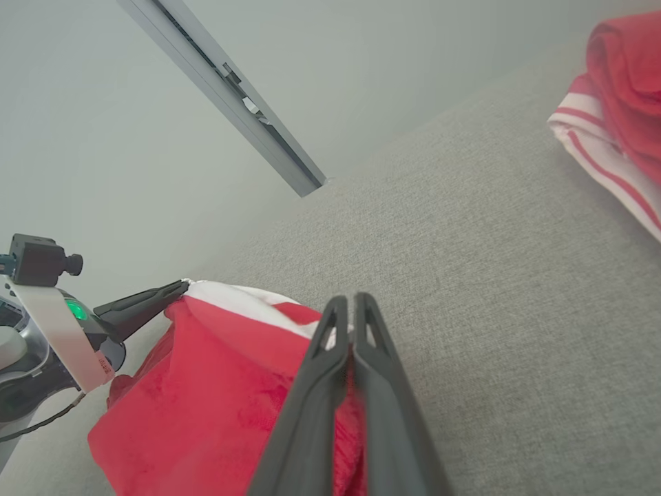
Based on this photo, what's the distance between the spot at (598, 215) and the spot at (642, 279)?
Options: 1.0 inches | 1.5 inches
1.5 inches
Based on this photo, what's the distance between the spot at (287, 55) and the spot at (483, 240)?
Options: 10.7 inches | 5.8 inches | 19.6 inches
19.6 inches
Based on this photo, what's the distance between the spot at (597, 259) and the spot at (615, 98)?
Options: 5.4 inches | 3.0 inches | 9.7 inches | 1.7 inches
3.0 inches
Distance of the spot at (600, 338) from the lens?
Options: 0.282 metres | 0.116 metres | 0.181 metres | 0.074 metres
0.116 metres
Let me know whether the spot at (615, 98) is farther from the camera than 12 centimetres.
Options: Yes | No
Yes
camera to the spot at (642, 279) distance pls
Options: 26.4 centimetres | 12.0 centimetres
12.0 centimetres
